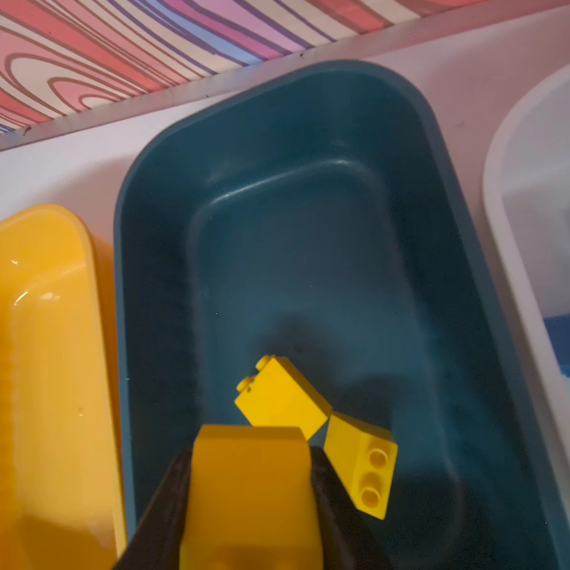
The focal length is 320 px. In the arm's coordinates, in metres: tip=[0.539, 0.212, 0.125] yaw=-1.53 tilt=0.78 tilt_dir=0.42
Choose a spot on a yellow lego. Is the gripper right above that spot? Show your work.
Yellow lego: at (250, 498)
Where the gripper would land: (238, 466)
Error right in the image ≈ 0.010 m
Error up in the image ≈ -0.001 m
Image right, in the arm's axes = (cos(yaw), sin(yaw)) = (cos(-1.53), sin(-1.53)) = (0.041, -0.999)
Image up, in the arm's axes = (-sin(yaw), cos(yaw)) = (0.999, 0.041)
Move = error right * image right + error up * image up = 0.010 * (0.041, -0.999) + (-0.001) * (0.999, 0.041) = (-0.001, -0.010) m
New position = tip + move = (0.539, 0.212) + (-0.001, -0.010) = (0.538, 0.202) m
Length of the move = sqrt((-0.001)^2 + (-0.010)^2) = 0.010 m
Lined up (within 0.02 m)? 0.010 < 0.02, so yes
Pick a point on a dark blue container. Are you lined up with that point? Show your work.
Dark blue container: at (298, 222)
Where the gripper would land: (238, 466)
Error right in the image ≈ 0.006 m
Error up in the image ≈ 0.113 m
Image right, in the arm's axes = (cos(yaw), sin(yaw)) = (cos(-1.53), sin(-1.53)) = (0.041, -0.999)
Image up, in the arm's axes = (-sin(yaw), cos(yaw)) = (0.999, 0.041)
Move = error right * image right + error up * image up = 0.006 * (0.041, -0.999) + 0.113 * (0.999, 0.041) = (0.113, -0.001) m
New position = tip + move = (0.539, 0.212) + (0.113, -0.001) = (0.652, 0.211) m
Length of the move = sqrt(0.113^2 + (-0.001)^2) = 0.113 m
Lined up (within 0.02 m)? 0.113 >= 0.02, so no
